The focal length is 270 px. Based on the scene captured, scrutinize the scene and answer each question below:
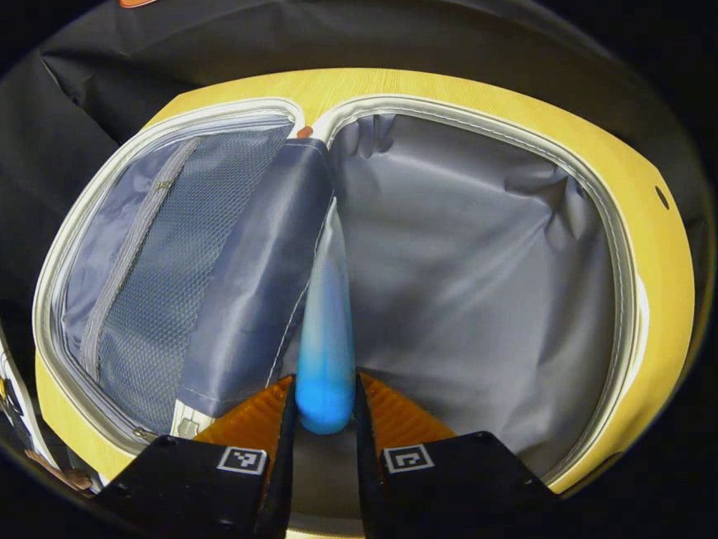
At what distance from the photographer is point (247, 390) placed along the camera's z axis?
9.4 centimetres

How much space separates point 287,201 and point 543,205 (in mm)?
205

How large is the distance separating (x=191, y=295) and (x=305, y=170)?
10.1cm

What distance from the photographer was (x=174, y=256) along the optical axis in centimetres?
13.6

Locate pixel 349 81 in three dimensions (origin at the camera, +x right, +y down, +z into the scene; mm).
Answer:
(-2, -306, 285)

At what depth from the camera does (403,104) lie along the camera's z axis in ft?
0.467

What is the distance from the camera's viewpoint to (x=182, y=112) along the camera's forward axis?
289mm

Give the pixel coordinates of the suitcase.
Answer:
(595,216)

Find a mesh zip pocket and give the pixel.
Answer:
[165,258]

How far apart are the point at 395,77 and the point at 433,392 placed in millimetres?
428

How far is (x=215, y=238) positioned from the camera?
141 mm

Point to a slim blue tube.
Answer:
(325,332)

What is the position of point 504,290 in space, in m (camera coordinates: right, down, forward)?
(0.099, 0.016, 0.157)

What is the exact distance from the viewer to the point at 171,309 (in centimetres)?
12.3

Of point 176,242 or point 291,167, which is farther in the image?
point 176,242

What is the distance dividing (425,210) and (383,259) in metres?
0.053

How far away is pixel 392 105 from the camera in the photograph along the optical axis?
0.144 metres

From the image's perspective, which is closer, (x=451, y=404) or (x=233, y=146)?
(x=451, y=404)

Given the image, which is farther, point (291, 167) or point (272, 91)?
point (272, 91)

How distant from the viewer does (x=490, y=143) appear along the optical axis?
15.6 centimetres
